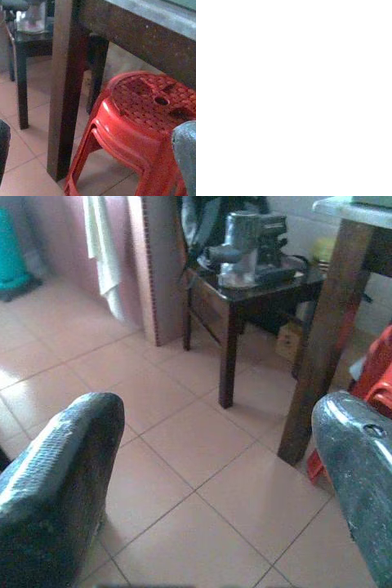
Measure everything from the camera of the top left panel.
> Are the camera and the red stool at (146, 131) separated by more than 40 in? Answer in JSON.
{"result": false}
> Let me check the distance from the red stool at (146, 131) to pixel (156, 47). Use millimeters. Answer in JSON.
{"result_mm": 193}
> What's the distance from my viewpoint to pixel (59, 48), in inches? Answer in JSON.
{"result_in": 23.7}
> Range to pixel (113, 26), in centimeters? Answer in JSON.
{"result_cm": 46.4}
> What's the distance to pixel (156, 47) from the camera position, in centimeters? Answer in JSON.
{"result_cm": 40.7}
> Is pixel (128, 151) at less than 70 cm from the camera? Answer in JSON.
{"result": true}
